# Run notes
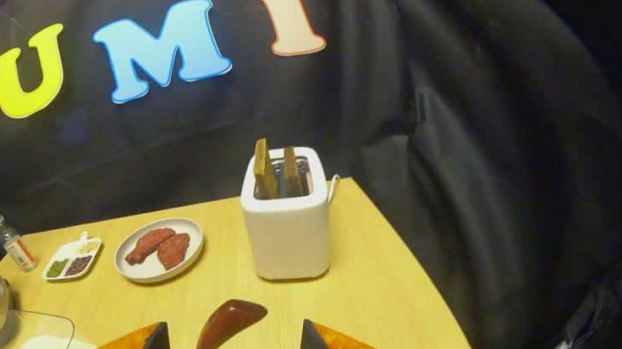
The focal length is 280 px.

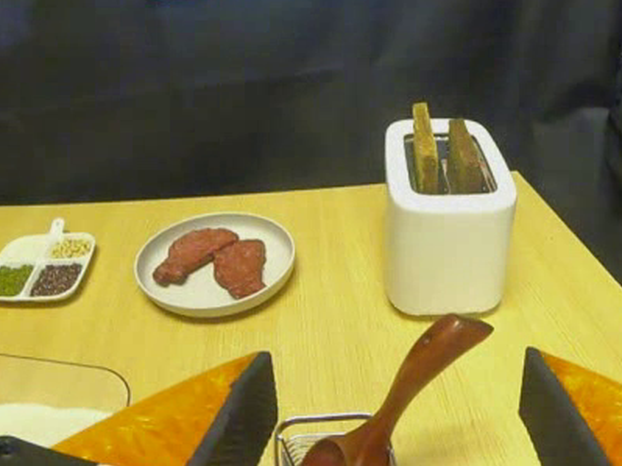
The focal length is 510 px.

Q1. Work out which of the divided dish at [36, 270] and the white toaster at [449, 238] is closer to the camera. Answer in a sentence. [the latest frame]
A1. Between the white toaster at [449, 238] and the divided dish at [36, 270], the nearer to the camera turns out to be the white toaster.

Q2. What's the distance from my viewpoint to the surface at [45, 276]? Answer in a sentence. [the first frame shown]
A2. Relative to the camera, the surface at [45, 276] sits at a depth of 36.2 centimeters.

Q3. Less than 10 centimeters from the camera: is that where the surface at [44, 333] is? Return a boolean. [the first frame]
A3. false

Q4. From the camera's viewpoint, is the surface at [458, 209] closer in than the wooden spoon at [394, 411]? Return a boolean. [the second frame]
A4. false

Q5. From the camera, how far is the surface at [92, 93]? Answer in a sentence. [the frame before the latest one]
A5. The z-distance from the camera to the surface at [92, 93] is 53.8 centimeters.

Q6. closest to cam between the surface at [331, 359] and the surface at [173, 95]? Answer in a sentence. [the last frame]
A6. When the surface at [331, 359] and the surface at [173, 95] are compared by distance to the camera, the closer is the surface at [331, 359].

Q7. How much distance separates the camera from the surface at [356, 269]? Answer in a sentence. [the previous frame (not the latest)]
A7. The distance from the camera to the surface at [356, 269] comes out to 41.4 centimeters.

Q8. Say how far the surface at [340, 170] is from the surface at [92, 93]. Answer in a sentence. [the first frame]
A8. The real-world distance between the surface at [340, 170] and the surface at [92, 93] is approximately 78.3 centimeters.

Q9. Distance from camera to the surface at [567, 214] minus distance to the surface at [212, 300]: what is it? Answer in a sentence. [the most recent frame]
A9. Behind the surface at [212, 300], at a greater camera distance, sits the surface at [567, 214], by 32.6 centimeters.

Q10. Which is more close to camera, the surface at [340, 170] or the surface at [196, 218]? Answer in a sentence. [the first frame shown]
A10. Comparing the surface at [340, 170] with the surface at [196, 218], the nearer to the camera is the surface at [196, 218].

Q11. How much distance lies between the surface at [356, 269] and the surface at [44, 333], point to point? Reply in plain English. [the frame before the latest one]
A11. Straight-line distance, the surface at [356, 269] to the surface at [44, 333]: 60.1 centimeters.

